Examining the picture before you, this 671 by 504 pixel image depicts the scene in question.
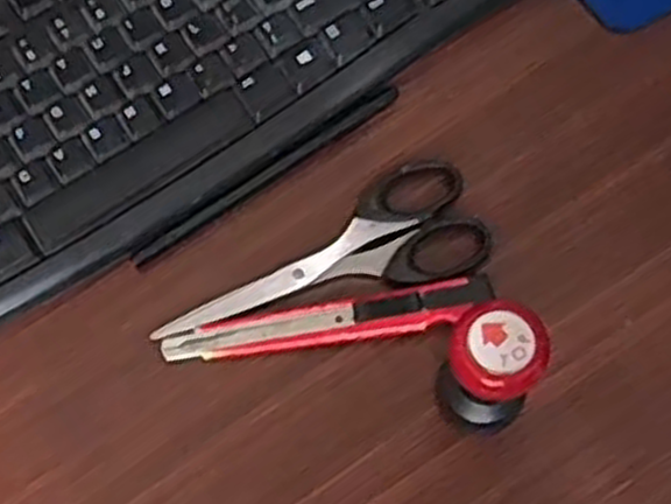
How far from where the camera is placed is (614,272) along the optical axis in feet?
1.398

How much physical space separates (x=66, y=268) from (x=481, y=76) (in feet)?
0.702

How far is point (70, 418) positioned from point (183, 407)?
0.051 metres

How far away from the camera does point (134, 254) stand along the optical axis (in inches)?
16.76

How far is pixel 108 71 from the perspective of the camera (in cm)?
43.9

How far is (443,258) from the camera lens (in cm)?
41.9

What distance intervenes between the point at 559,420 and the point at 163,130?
0.722ft

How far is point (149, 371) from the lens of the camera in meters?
0.407

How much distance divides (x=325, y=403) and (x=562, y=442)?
0.101 m

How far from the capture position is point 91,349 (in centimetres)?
41.2

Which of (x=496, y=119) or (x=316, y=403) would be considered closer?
(x=316, y=403)

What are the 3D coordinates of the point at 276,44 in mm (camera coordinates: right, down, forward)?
(-28, -96, 444)

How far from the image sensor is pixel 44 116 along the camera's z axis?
43.1 centimetres

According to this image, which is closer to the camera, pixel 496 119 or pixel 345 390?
pixel 345 390

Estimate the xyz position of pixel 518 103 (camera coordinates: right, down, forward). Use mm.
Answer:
(86, -69, 454)

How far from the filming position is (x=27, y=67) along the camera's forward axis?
43.9 cm

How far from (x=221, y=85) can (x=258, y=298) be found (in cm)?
10.2

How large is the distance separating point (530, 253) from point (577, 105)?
7.9 centimetres

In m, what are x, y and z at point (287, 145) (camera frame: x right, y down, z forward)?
(-0.023, -0.049, 0.439)

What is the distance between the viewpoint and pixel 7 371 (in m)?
0.410
